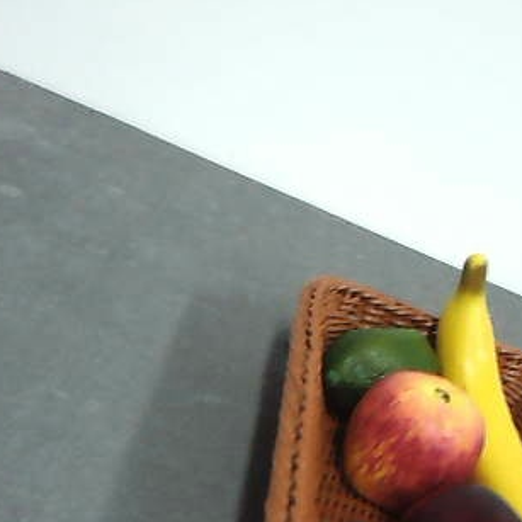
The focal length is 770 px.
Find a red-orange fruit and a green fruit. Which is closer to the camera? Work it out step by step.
Red-orange fruit: at (412, 439), depth ≈ 37.4 cm
Green fruit: at (373, 363), depth ≈ 43.2 cm
Compare the depths: 37.4 < 43.2
Answer: red-orange fruit
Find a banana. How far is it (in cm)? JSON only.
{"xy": [499, 414], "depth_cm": 44.7}
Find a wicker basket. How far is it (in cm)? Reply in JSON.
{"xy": [296, 446], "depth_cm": 33.6}
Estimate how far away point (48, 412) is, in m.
0.372
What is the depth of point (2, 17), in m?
0.648
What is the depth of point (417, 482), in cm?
38.2
